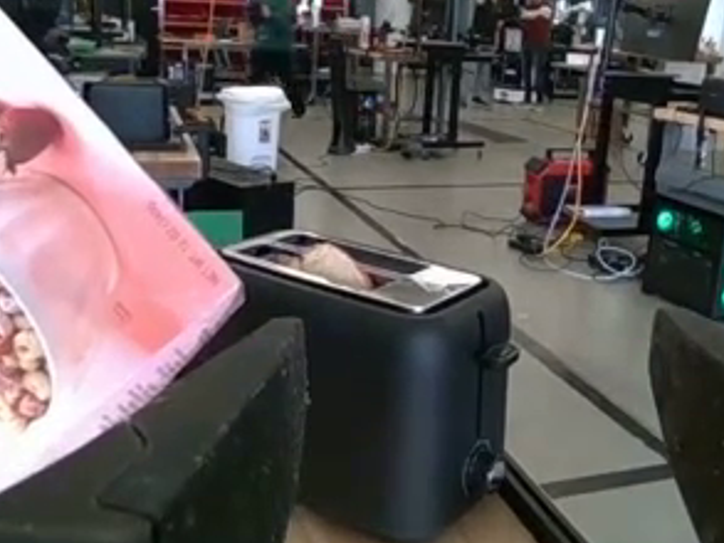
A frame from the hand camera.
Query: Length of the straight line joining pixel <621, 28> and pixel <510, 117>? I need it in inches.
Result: Roughly 81.2 in.
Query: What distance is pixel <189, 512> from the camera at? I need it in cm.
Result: Roughly 6.7 cm.
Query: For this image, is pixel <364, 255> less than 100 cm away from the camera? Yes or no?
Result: Yes.
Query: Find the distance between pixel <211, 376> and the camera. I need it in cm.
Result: Roughly 8.6 cm.
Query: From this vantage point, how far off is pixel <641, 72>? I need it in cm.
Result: Roughly 429.7 cm.
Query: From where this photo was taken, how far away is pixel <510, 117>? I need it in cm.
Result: Roughly 619.9 cm.
